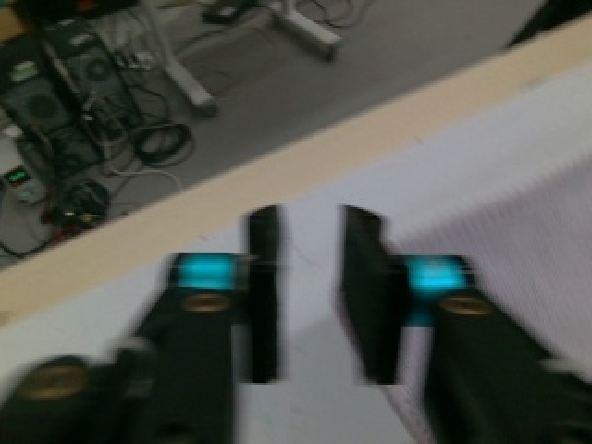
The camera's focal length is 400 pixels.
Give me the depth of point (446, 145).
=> Roughly 0.34 m.
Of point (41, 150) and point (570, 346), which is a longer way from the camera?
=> Point (41, 150).
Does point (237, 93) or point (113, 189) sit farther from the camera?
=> Point (237, 93).
